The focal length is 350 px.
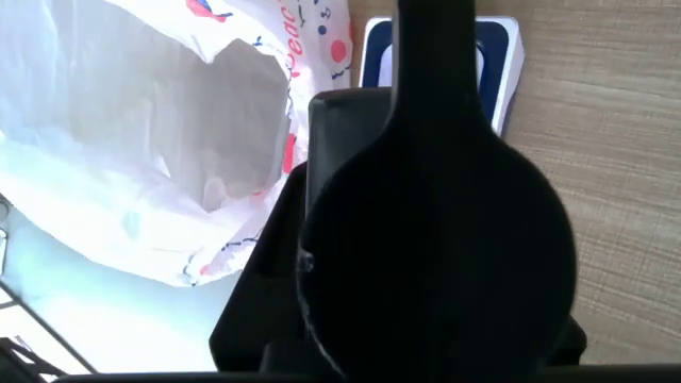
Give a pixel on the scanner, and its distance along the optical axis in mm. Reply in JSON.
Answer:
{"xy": [499, 53], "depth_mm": 189}

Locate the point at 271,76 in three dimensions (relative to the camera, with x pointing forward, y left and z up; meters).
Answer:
(0.346, 0.067, 0.115)

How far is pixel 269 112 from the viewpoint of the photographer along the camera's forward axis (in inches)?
13.73

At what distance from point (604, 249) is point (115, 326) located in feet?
6.603

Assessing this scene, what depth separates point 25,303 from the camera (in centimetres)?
209.6

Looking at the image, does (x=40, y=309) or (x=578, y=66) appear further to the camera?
(x=40, y=309)

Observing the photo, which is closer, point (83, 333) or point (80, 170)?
point (80, 170)

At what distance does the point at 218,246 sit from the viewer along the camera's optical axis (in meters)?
0.269

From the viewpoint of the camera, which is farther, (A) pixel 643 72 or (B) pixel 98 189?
(B) pixel 98 189

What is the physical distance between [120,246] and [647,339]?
0.366 m

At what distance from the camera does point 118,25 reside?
32.9cm

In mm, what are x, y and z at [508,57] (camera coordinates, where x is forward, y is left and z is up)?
(187, -91, 72)

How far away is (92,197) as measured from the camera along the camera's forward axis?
0.293 metres

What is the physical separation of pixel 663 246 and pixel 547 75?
0.419 feet

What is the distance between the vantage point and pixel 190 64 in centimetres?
37.6

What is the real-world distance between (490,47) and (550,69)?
0.251 feet

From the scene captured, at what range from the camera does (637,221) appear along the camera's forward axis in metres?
0.214

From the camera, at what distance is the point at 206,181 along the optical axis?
0.373 m
